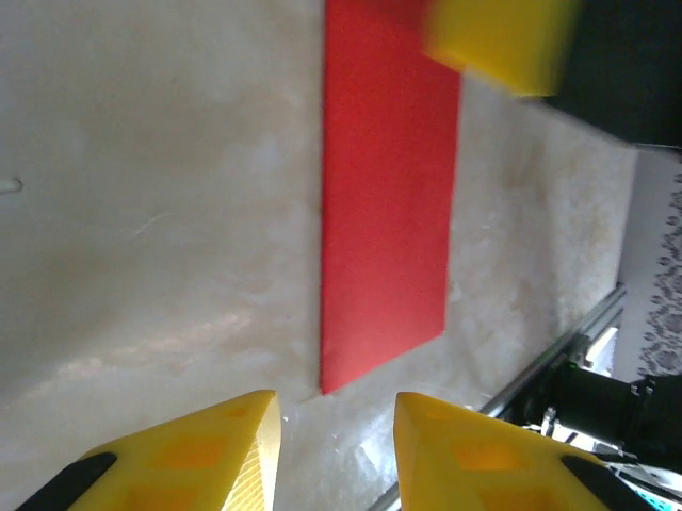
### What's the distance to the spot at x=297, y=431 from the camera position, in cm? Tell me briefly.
The distance between the lens and the spot at x=297, y=431 is 17.3 centimetres.

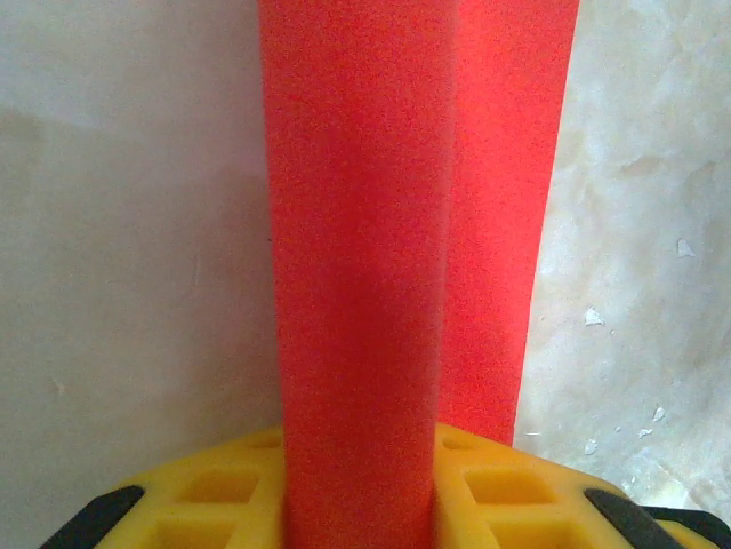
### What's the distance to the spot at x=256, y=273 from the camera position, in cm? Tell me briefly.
The distance between the lens and the spot at x=256, y=273 is 7.9 centimetres.

